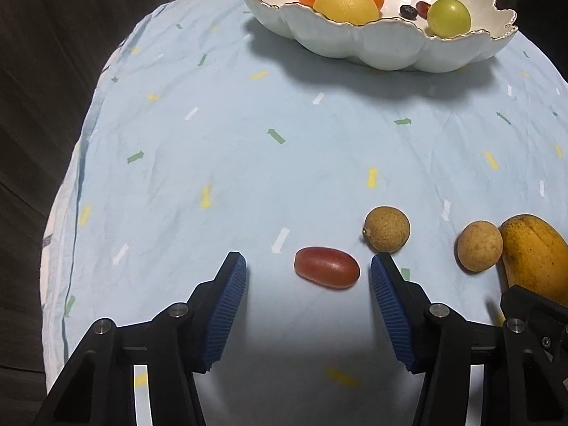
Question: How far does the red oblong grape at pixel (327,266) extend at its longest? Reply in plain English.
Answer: It comes to about 3.1 cm.

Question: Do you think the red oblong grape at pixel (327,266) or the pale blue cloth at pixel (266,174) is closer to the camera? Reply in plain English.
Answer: The red oblong grape is closest.

